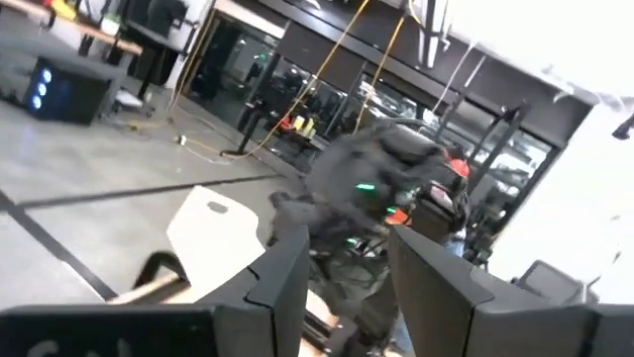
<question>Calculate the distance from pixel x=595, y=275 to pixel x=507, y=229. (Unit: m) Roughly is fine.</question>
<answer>1.0 m.</answer>
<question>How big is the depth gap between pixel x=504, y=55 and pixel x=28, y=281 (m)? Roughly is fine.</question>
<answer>3.1 m.</answer>
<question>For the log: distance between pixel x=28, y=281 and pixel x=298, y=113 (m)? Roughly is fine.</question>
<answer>3.9 m.</answer>
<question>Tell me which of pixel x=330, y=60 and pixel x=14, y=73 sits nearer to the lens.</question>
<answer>Pixel x=14, y=73.</answer>
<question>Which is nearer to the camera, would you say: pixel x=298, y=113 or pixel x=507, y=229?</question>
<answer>Pixel x=507, y=229.</answer>
